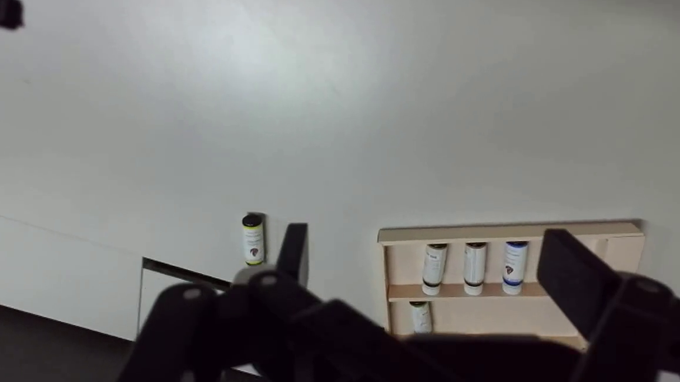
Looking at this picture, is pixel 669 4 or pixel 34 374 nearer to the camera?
pixel 669 4

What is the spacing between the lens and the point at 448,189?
1.575ft

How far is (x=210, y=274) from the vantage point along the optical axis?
58.5 centimetres

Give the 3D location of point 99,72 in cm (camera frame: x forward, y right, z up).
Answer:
(46.3, -25.6, 12.7)

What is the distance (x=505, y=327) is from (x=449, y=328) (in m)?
0.071

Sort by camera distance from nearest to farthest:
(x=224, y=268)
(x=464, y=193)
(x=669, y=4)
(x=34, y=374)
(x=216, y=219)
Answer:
(x=669, y=4) → (x=464, y=193) → (x=216, y=219) → (x=224, y=268) → (x=34, y=374)

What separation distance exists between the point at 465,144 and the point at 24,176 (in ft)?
1.749

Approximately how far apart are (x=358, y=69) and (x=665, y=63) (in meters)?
0.284

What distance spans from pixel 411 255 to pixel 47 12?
1.538 ft

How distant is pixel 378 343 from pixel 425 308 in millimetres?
482

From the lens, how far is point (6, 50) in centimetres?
46.4

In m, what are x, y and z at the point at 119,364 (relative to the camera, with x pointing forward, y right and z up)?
(0.657, -0.333, -0.263)

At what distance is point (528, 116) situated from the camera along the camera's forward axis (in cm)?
43.1

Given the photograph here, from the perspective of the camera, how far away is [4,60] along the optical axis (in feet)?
1.541

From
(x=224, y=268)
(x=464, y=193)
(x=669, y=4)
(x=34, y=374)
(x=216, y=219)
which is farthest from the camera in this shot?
(x=34, y=374)

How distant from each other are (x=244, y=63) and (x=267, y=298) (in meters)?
0.376

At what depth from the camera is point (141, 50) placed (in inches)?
17.57

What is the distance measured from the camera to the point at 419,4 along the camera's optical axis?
15.55 inches

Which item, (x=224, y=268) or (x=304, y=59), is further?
(x=224, y=268)

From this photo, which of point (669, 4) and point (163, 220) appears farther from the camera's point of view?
point (163, 220)

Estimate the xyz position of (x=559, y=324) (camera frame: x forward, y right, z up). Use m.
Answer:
(0.545, 0.280, -0.171)

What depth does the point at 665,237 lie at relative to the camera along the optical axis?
47.7cm

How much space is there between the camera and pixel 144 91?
1.536ft
